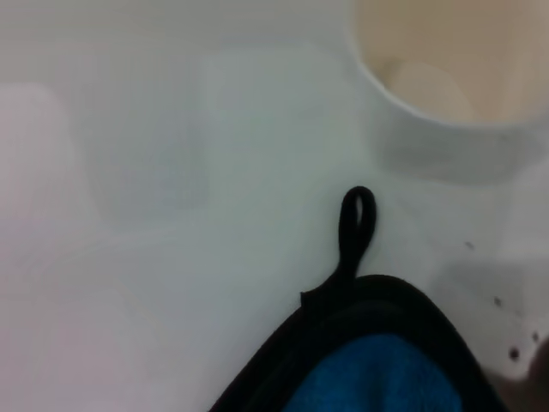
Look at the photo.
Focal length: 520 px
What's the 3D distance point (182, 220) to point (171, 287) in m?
0.027 m.
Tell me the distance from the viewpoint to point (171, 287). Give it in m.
0.207 m.
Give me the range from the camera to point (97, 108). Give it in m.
0.222 m.
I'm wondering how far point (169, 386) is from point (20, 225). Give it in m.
0.088 m.
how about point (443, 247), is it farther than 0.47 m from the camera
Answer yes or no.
No.
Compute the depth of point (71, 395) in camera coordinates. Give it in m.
0.198 m.
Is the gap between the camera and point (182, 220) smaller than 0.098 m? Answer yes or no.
No.
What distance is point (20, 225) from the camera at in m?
0.211 m.
